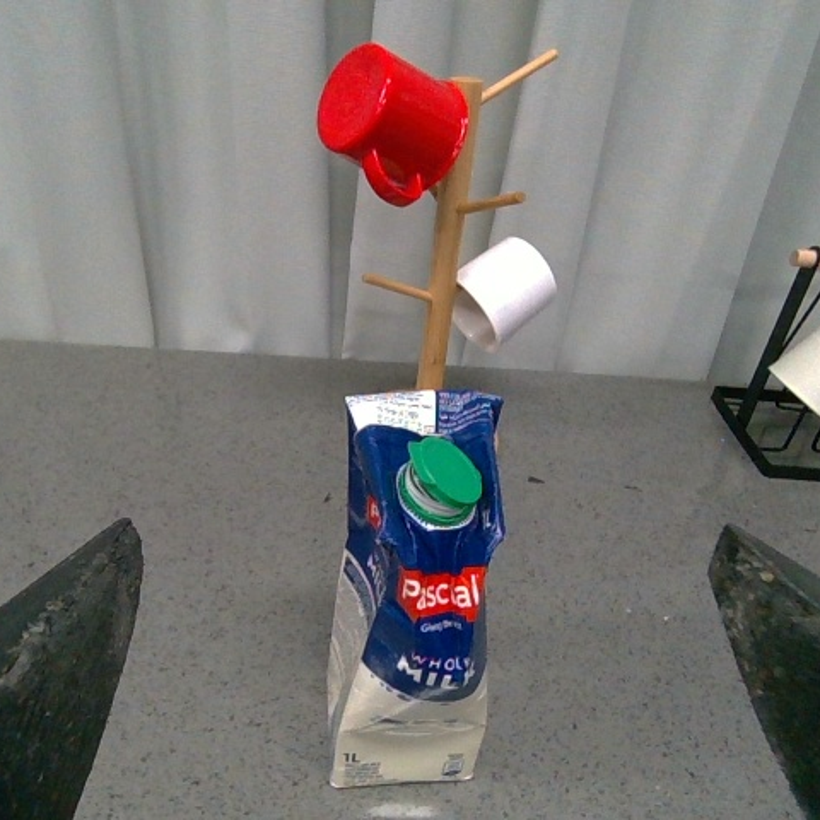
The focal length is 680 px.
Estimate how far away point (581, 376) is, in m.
0.72
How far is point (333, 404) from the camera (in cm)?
64.3
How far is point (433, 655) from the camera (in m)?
0.25
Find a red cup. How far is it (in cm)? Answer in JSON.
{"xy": [395, 118], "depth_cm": 40.2}
